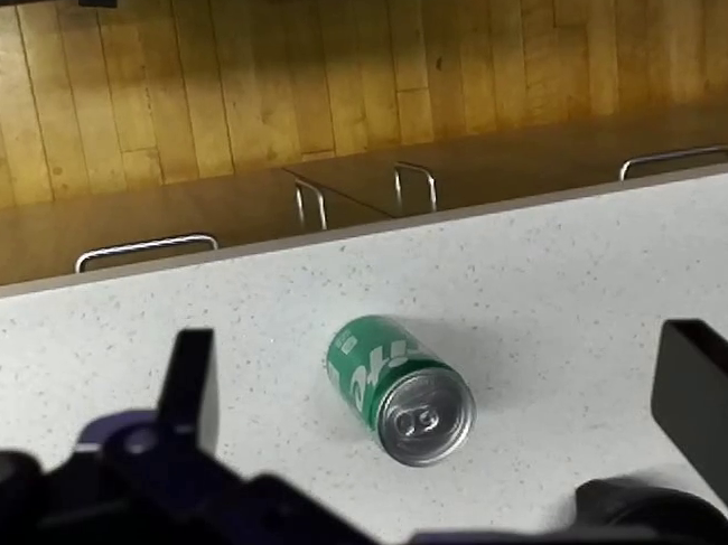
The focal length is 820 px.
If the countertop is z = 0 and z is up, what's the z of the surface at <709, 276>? 0.0 cm
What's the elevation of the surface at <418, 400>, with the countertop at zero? 10.9 cm
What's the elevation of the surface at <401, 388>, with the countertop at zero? 10.7 cm
